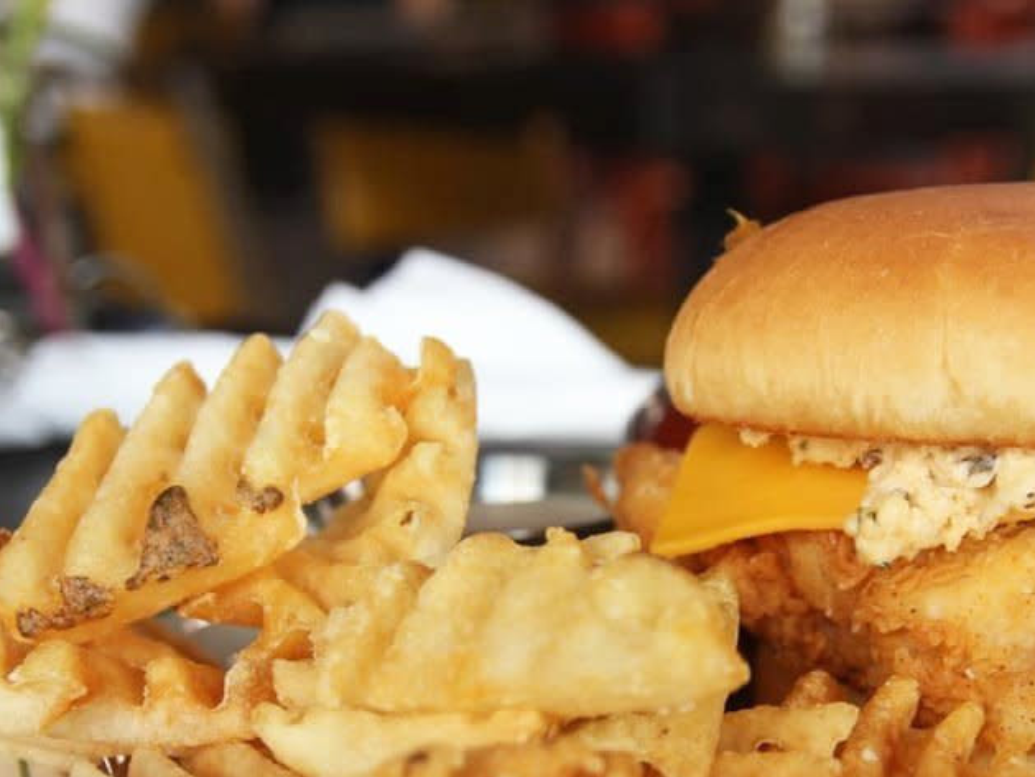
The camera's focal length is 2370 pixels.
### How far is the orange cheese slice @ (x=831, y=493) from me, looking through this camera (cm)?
38.5 cm.

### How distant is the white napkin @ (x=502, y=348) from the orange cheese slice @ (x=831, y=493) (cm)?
Roughly 22.8 cm.

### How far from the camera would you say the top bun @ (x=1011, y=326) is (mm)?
Around 364 mm.

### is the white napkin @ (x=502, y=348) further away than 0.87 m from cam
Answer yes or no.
no

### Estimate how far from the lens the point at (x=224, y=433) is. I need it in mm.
Around 368 mm.

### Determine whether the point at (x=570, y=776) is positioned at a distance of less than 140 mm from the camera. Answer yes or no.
no

